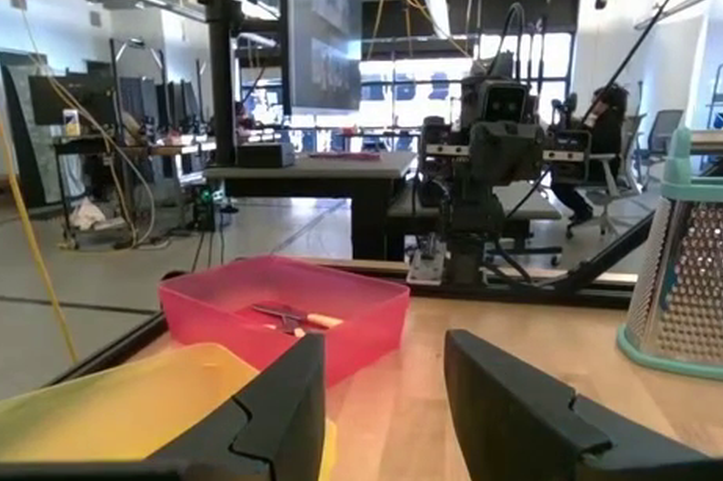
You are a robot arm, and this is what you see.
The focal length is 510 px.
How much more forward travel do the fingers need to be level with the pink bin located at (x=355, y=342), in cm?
37.4 centimeters

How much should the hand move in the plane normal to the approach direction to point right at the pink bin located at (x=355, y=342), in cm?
right by 1.1 centimeters, down by 20.6 centimeters

